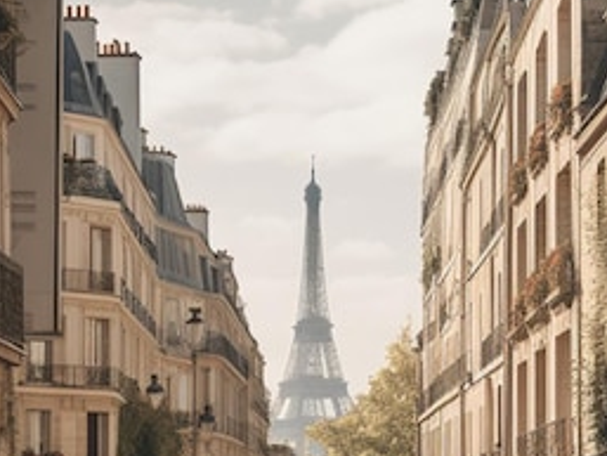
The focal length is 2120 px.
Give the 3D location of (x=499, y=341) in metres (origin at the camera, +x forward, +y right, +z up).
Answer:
(44.95, 4.17, -2.41)

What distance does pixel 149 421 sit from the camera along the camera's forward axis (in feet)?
218

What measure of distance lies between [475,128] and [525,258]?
1097cm

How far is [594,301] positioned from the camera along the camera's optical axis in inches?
1155

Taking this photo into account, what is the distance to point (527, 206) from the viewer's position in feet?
131

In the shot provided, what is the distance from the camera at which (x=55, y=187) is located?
34.5m

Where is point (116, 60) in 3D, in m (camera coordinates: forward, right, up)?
(74.33, -6.54, 5.87)

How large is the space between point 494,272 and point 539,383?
8516 mm

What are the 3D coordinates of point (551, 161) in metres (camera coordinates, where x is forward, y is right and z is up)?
(36.20, 4.24, 1.13)

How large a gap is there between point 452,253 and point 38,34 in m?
28.1

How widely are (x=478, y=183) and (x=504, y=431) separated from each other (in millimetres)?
9813

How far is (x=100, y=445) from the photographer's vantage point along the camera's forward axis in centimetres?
6298

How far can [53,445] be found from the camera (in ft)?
204

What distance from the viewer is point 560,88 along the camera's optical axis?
114 ft

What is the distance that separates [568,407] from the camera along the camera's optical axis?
35.0 meters

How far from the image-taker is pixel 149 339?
253ft
